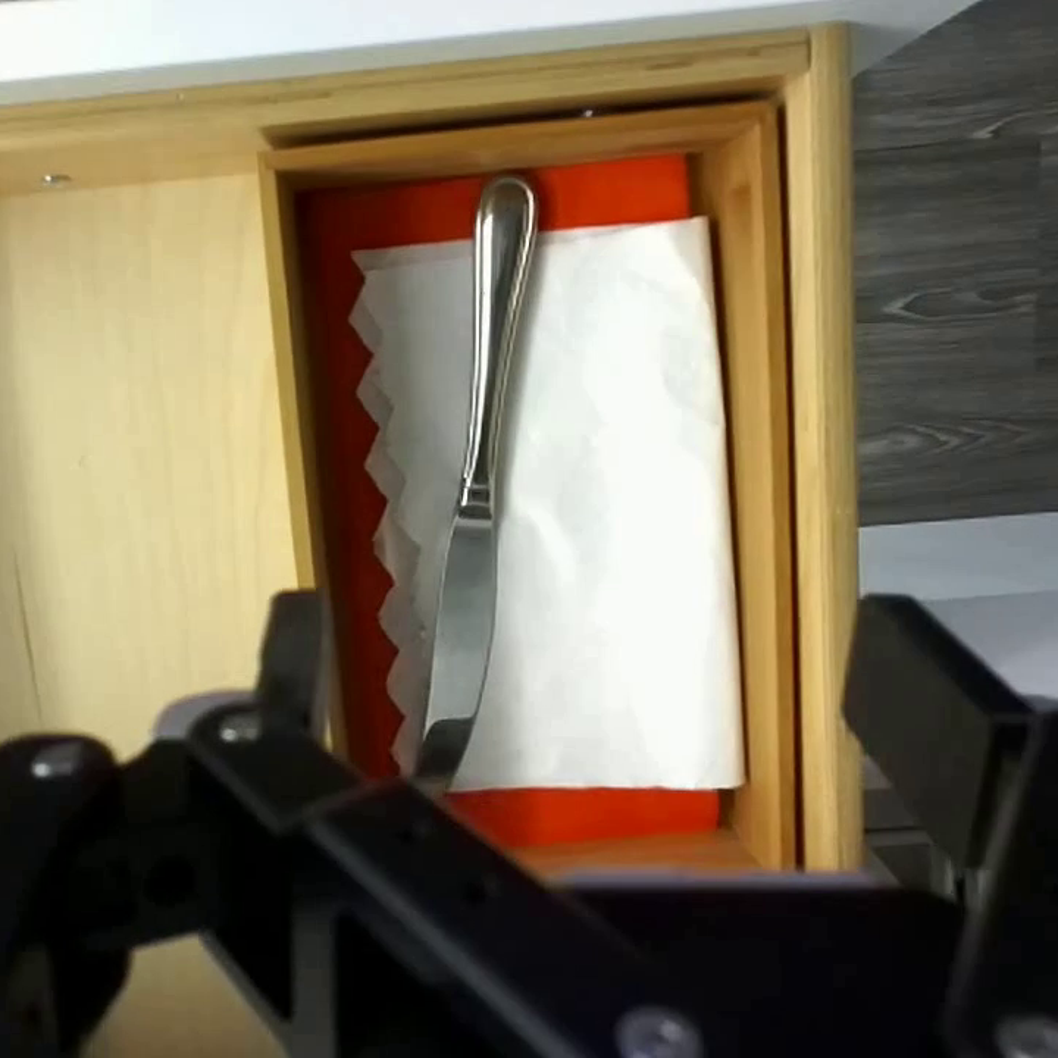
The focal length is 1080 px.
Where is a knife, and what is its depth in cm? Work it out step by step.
Location: (507, 203)
Edge pixels: (445, 784), (511, 176)
Size in the image = √((511 - 445)² + (784 - 176)²) = 612 px
Real size ≈ 21.7 cm
Distance from the camera = focal length · real size / size in the image = 1080 · 21.7 / 612 = 38.3 cm
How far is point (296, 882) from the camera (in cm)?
9.7
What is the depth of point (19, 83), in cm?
27.8
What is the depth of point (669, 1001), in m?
0.072
